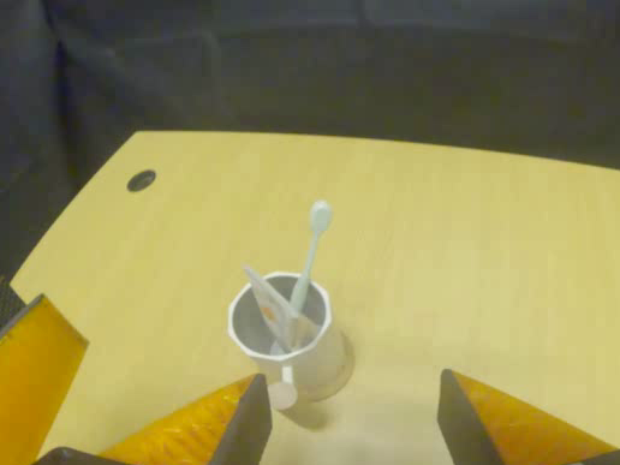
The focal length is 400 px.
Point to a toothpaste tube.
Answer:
[267,299]

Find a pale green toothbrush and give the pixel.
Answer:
(309,251)

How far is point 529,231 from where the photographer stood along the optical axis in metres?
0.414

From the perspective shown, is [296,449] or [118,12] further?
[118,12]

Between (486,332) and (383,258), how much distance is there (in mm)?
149

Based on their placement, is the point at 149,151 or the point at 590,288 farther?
the point at 149,151

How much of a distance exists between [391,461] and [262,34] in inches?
25.46

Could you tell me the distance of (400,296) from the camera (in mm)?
395

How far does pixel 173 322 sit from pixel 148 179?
1.114ft

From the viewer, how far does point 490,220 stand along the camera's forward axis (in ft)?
1.444

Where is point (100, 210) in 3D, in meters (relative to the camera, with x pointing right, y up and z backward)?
(-0.370, 0.042, -0.606)

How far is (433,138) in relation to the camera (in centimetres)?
56.7

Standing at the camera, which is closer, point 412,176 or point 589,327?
point 589,327

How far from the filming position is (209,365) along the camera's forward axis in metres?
0.376

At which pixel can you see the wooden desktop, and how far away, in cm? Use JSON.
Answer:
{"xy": [524, 269], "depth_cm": 38.0}

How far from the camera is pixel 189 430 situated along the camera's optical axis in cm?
10.5

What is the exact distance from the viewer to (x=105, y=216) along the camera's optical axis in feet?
1.935

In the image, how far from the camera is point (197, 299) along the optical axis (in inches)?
17.32

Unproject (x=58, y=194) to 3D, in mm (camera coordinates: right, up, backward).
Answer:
(-561, 93, -716)

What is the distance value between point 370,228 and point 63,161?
67.8cm
